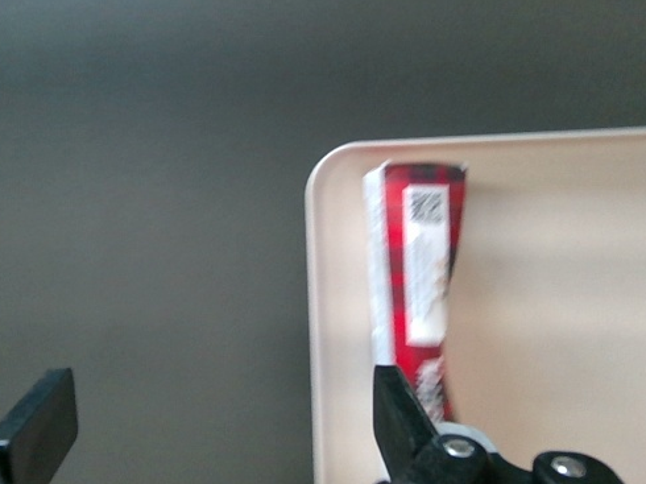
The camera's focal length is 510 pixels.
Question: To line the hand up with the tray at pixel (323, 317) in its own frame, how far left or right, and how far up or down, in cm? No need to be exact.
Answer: 6 right, 5 down

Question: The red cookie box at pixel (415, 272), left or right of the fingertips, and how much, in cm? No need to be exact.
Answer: 9 right

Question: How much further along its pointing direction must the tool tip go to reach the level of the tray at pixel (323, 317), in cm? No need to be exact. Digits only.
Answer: 18

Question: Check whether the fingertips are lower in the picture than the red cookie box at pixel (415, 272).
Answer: yes

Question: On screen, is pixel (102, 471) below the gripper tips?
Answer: yes

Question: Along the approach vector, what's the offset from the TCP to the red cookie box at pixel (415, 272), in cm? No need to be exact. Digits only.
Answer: 8

